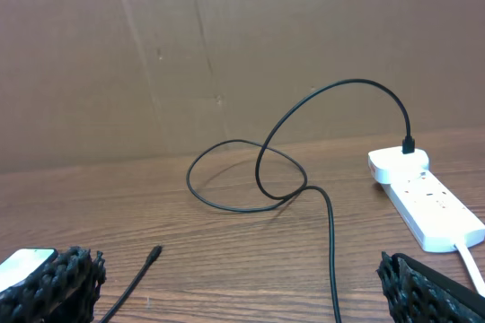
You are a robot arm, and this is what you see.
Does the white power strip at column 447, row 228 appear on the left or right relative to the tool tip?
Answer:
Right
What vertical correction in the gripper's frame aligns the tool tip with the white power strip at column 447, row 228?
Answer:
Down by 11.9 cm
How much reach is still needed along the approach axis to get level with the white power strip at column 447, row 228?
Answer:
17.5 cm
